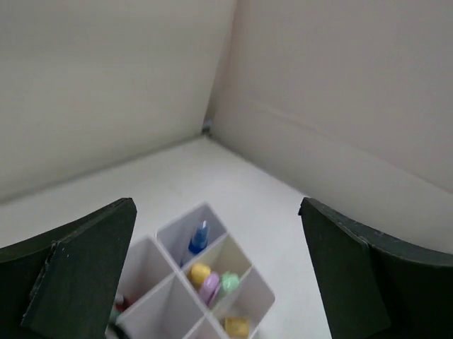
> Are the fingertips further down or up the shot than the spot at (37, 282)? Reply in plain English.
In the shot, the fingertips appear further up.
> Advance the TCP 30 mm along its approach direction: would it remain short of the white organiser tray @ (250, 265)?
Yes
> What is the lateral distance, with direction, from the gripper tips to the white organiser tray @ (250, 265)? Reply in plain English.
Laterally, the white organiser tray @ (250, 265) lies away from the gripper tips by 35 mm right.
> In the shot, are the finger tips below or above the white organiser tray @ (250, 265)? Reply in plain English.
In the shot, the finger tips are above the white organiser tray @ (250, 265).
